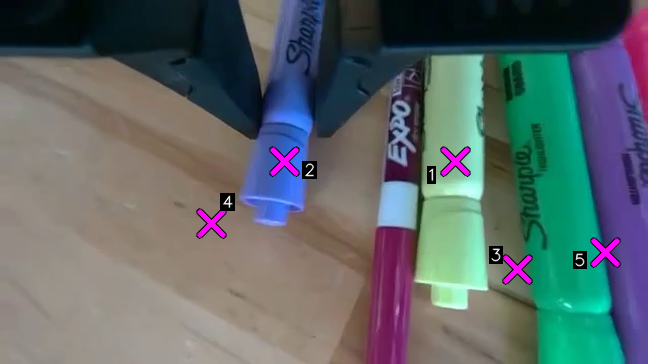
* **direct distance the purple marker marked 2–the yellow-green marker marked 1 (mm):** 48
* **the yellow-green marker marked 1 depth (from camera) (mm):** 92
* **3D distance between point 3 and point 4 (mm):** 95
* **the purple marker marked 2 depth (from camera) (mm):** 90
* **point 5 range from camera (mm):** 85
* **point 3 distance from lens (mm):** 97
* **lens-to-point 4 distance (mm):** 106
